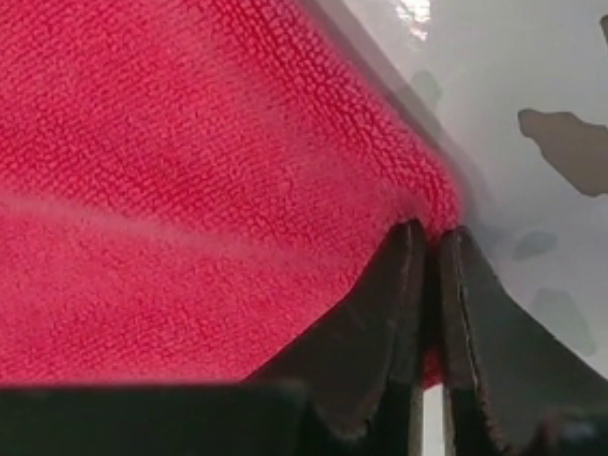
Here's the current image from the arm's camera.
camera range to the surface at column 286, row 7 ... 0.129 metres.
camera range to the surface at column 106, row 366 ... 0.187 metres.
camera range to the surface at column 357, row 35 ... 0.132 metres.
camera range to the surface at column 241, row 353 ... 0.174 metres.
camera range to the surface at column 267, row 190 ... 0.150 metres.
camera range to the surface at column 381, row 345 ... 0.092 metres.
